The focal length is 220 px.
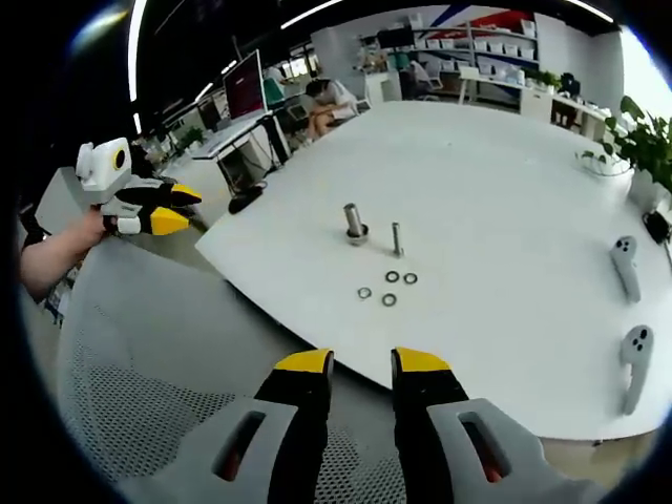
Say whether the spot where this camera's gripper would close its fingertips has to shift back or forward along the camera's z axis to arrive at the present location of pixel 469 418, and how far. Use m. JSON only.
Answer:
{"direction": "back", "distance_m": 0.078}

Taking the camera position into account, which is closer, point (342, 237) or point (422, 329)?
point (422, 329)

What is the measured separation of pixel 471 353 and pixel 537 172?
481 millimetres

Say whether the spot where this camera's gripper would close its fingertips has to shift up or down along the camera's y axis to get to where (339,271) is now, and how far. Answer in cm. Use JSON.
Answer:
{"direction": "up", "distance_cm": 2.8}

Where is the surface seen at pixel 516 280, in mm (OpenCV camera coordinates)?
(224, 39, 245)

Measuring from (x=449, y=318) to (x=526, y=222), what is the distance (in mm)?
239

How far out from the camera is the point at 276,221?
1.527ft

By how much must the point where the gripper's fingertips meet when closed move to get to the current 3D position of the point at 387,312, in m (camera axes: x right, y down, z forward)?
(0.033, 0.019, 0.142)

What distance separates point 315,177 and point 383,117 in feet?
1.74

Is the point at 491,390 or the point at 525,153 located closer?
the point at 491,390

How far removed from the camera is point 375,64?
125.88 inches

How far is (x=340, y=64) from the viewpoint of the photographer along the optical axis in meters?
3.70

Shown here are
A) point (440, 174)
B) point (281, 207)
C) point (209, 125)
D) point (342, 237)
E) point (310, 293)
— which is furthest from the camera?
point (209, 125)

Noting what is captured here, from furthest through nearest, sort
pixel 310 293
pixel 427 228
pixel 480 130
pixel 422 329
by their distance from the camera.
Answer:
pixel 480 130, pixel 427 228, pixel 310 293, pixel 422 329

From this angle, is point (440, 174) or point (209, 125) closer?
point (440, 174)

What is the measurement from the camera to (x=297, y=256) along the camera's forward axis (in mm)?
374

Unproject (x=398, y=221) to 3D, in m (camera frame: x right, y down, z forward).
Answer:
(0.078, -0.054, 0.373)

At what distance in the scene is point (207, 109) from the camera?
340.4 cm

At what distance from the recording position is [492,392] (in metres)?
0.17

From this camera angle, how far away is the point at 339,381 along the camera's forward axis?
225 mm

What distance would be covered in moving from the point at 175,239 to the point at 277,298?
319.2 cm

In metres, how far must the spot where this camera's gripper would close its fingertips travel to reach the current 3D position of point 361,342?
0.13

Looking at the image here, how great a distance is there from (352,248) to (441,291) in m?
0.15

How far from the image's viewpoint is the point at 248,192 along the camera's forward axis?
56.1cm

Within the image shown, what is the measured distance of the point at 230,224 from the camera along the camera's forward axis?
1.703 feet

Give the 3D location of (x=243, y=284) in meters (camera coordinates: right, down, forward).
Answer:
(-0.197, 0.056, 0.362)

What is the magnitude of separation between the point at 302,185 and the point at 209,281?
0.33 metres
